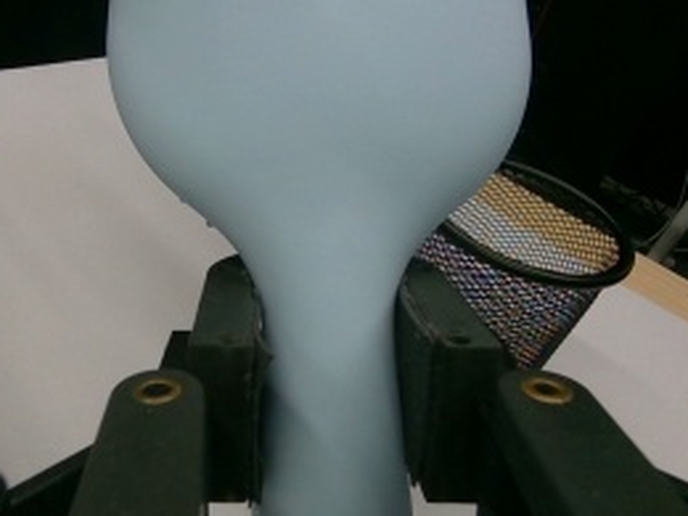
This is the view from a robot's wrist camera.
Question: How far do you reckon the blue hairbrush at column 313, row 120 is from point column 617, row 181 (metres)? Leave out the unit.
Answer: 2.024

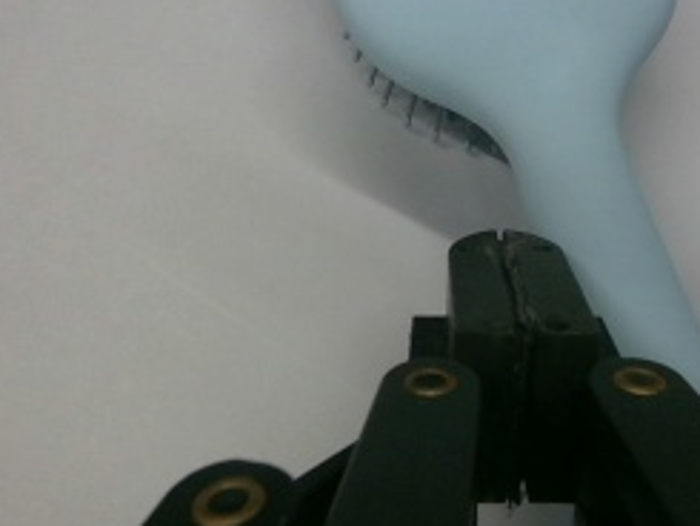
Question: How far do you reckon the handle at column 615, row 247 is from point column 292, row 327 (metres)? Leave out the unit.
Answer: 0.068

